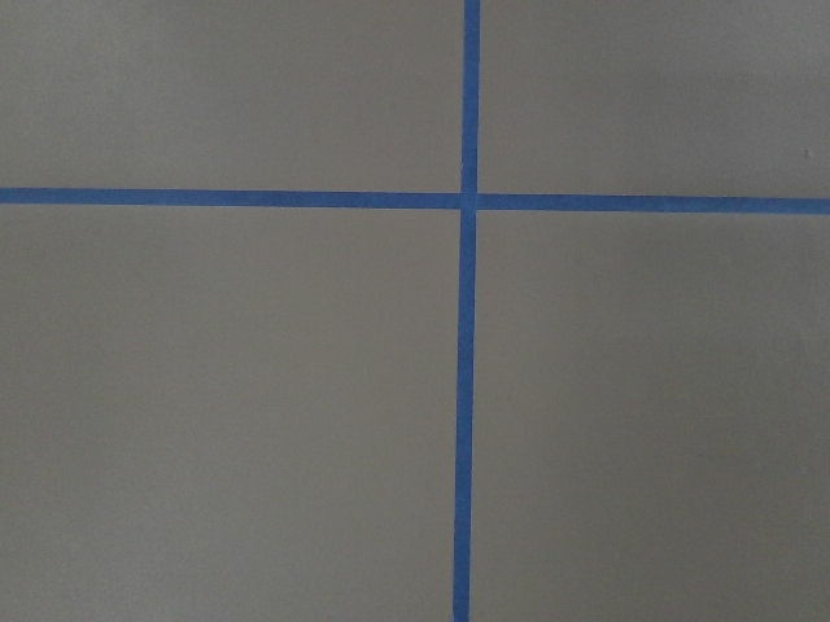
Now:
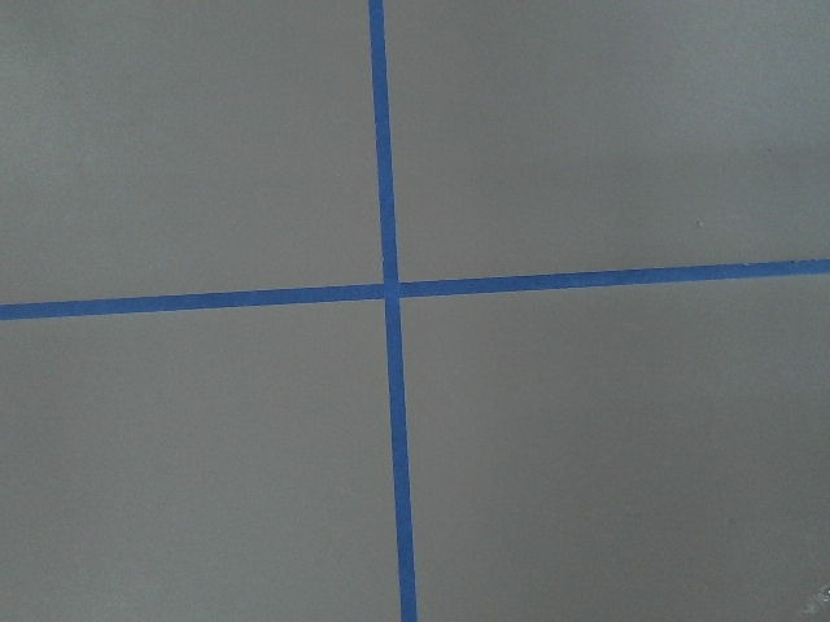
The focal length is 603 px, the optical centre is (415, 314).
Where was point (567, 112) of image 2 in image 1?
[674, 20]
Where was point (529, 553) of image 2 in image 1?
[593, 487]
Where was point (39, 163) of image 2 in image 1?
[104, 40]
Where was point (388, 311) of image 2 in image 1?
[463, 223]
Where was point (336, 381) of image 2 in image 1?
[403, 293]
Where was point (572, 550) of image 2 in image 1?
[638, 487]
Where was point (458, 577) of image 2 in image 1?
[516, 505]
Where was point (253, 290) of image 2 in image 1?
[322, 191]
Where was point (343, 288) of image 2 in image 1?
[417, 195]
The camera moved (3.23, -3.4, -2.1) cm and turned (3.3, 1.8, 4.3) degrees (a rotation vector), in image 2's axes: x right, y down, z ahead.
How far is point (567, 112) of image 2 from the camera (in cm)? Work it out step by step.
Match in image 1: (674, 20)
Lens distortion: small
Without the rotation = (674, 20) rotated by (-3.3, -1.8, -4.3) degrees = (625, 48)
Shift in y = 48 - 112 = -64 px
Pixels from centre = 48 - 314 = -266 px
Depth = (focal length * move down - pixels from centre * move ahead) / shift = (603 * (-3.4) - (-266) * (-2.1)) / (-64) = (-2050.2 - 558.6) / (-64) = -2608.8 / (-64) = 40.8 cm
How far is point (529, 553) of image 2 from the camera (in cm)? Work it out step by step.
Match in image 1: (593, 487)
Lens distortion: small
Without the rotation = (593, 487) rotated by (-3.3, -1.8, -4.3) degrees = (589, 510)
Shift in x = 589 - 529 = 60 px
Pixels from centre = 589 - 415 = 174 px
Depth = (focal length * move right - pixels from centre * move ahead) / shift = (603 * 3.23 - 174 * (-2.1)) / 60 = (1947.69 - (-365.4)) / 60 = 2313.09 / 60 = 38.6 cm
